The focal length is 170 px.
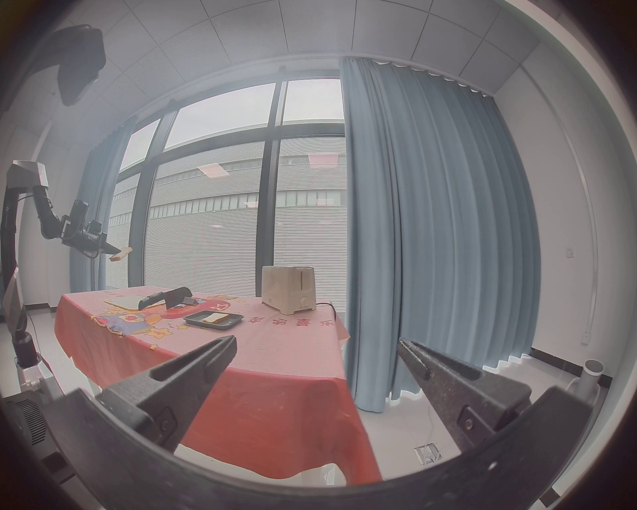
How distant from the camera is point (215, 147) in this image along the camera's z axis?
1247mm

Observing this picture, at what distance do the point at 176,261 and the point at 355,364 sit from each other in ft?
5.36

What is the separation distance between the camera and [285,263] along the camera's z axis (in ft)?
3.85

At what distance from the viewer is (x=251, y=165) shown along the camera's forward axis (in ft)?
4.07

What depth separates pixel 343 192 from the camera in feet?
3.81

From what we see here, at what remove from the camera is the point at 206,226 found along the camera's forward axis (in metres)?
1.26

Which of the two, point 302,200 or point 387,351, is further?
point 302,200

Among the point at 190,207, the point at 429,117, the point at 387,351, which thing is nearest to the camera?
the point at 387,351

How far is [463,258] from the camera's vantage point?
94.2cm

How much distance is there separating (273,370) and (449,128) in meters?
1.77

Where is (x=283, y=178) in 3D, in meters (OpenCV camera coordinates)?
(-0.245, -0.568, 1.202)

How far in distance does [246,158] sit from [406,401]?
2.20 meters

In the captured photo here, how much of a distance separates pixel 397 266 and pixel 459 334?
72.6cm

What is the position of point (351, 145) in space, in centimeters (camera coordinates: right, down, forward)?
(22.3, -70.3, 98.7)

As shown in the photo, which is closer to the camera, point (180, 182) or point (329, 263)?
point (329, 263)

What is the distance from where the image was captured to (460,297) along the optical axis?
0.93 metres

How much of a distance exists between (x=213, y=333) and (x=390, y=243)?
33.64 inches

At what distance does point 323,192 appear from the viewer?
1.17 metres

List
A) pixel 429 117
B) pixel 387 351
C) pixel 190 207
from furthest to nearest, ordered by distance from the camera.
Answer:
pixel 190 207
pixel 429 117
pixel 387 351

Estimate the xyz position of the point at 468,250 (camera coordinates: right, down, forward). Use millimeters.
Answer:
(1025, -33, 943)

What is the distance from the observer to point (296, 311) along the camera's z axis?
0.60 m

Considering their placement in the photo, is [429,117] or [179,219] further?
[179,219]

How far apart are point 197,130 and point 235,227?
1.23m
